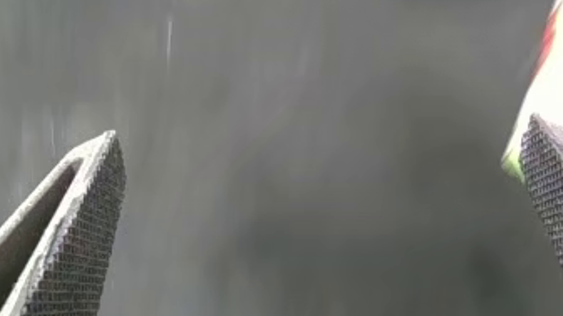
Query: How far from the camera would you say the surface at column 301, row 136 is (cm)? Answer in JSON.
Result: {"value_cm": 23.9}
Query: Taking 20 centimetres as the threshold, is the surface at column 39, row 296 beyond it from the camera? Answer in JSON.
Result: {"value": false}
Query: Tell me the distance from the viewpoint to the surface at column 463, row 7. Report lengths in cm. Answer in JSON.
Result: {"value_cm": 26.9}
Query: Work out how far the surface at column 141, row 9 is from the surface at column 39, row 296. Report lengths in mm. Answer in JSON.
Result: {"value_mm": 209}
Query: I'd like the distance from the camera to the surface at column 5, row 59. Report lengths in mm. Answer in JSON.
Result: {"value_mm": 253}
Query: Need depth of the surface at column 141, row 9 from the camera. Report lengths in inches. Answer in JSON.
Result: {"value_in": 10.5}
